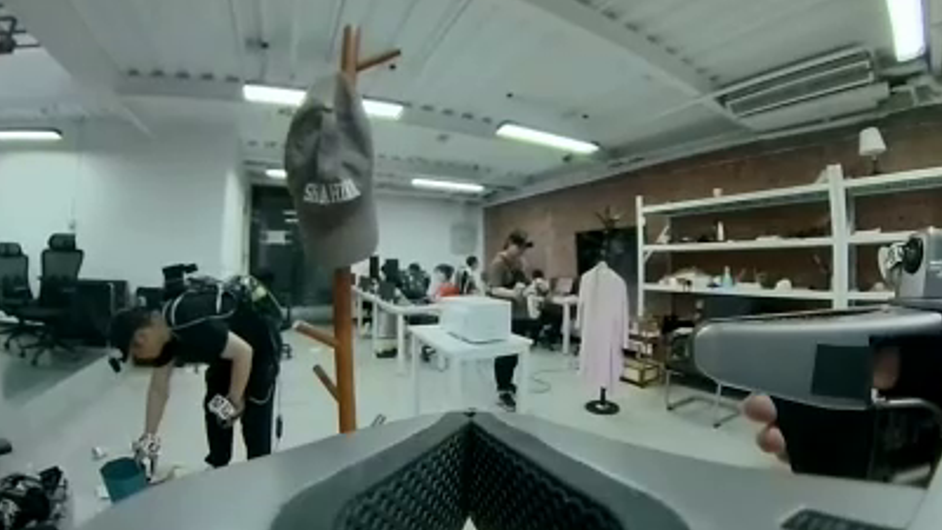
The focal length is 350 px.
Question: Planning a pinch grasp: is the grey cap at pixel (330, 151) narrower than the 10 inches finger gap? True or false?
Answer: true

